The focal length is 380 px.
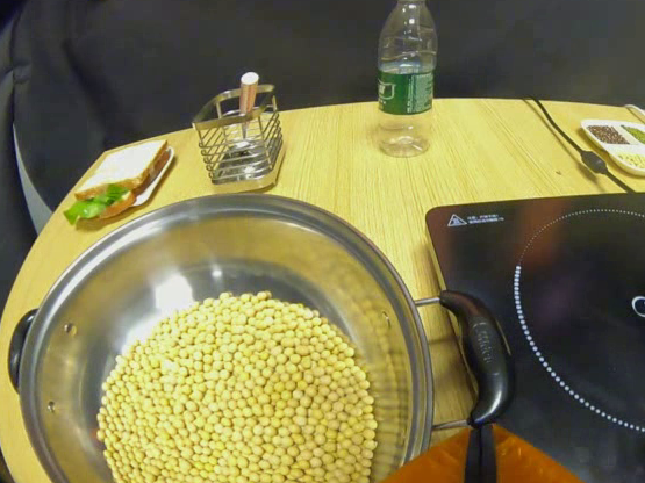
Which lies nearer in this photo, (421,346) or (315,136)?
(421,346)

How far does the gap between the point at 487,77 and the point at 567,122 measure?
0.166 m

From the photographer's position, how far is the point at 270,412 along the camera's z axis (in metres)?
0.195

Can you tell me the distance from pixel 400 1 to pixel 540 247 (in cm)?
30.4

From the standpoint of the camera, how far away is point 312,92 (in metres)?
0.559

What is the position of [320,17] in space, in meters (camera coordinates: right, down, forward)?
(-0.045, -0.379, 0.474)

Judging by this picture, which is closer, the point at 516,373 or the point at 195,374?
the point at 516,373

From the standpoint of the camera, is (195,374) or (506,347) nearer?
(506,347)

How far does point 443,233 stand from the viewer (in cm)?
21.9

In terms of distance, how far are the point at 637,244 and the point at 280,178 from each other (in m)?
0.340

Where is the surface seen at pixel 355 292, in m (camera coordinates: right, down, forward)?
(0.018, 0.033, 0.212)

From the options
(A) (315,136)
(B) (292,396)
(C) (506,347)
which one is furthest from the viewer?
(A) (315,136)

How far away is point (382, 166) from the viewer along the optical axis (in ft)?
1.229

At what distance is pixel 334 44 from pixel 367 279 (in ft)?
1.562

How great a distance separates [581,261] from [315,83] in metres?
0.510

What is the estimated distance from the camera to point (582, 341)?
0.468 feet

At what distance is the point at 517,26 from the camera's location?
1.384 ft

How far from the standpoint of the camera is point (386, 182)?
0.351 meters

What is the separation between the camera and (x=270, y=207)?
0.239 metres

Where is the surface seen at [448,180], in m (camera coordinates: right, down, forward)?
(0.119, -0.068, 0.337)

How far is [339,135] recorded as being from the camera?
0.449m

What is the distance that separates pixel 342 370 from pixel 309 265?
0.076 m

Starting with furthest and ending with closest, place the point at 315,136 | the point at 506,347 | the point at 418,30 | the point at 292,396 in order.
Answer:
the point at 315,136
the point at 418,30
the point at 292,396
the point at 506,347
